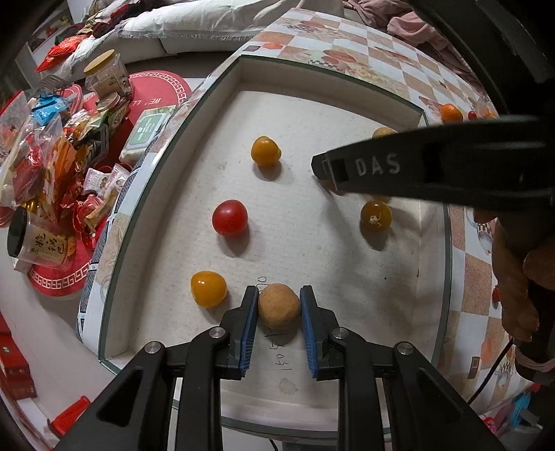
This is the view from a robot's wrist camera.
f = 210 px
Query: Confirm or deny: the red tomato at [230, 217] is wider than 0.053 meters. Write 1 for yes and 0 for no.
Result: 0
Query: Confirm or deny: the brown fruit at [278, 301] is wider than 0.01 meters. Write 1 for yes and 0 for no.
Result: 1
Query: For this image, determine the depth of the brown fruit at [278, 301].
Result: 10.8 centimeters
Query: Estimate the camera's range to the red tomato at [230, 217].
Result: 12.2 centimeters
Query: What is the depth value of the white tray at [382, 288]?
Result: 13.7 centimeters
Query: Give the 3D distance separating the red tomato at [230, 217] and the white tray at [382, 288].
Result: 11.4 centimeters
